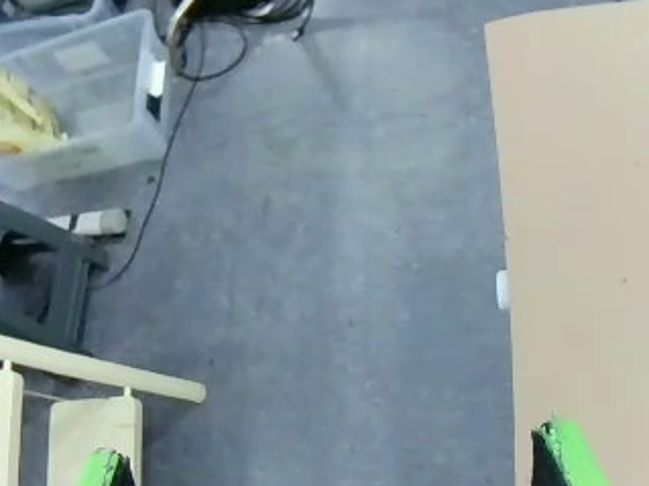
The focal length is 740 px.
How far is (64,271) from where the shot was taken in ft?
5.174

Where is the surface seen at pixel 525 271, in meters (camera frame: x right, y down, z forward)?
(0.133, 0.018, 0.473)

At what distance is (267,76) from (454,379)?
876mm

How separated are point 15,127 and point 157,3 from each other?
56.1cm

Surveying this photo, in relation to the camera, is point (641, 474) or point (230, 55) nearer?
point (641, 474)

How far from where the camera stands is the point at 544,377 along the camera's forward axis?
17.47 inches

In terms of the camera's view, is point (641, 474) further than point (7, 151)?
No

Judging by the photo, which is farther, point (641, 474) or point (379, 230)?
point (379, 230)

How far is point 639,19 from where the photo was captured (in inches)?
20.21

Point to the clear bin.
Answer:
(116, 92)

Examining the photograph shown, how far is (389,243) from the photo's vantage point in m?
1.496

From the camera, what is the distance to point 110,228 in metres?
1.709

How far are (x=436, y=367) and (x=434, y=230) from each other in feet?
0.917

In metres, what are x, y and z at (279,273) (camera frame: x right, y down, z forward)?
(-0.094, 0.064, 1.547)

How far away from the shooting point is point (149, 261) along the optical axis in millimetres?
1667

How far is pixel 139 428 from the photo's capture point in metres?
1.320

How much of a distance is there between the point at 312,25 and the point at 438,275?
75.2 cm

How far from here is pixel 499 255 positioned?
1412 mm
